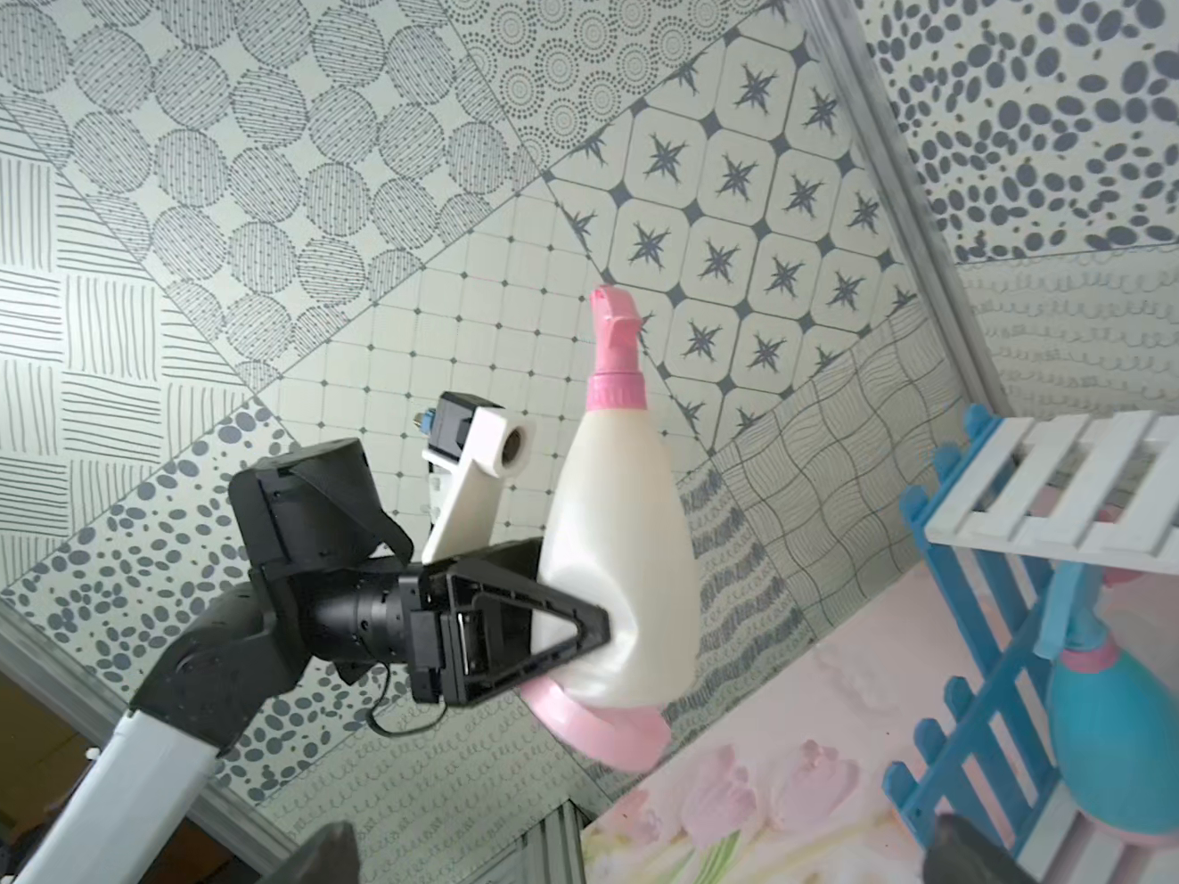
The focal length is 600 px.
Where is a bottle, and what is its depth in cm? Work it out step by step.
Location: (616, 544)
Endpoints: (547, 519), (689, 537)
Apparent span = √((689 − 547)² + (537 − 519)²) = 143 px
Real span ≈ 7.2 cm
Distance from the camera = focal length × real span / apparent span = 600 × 7.2 / 143 = 30.2 cm
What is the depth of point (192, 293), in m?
0.56
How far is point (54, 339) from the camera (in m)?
0.55
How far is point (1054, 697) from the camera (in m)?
0.40
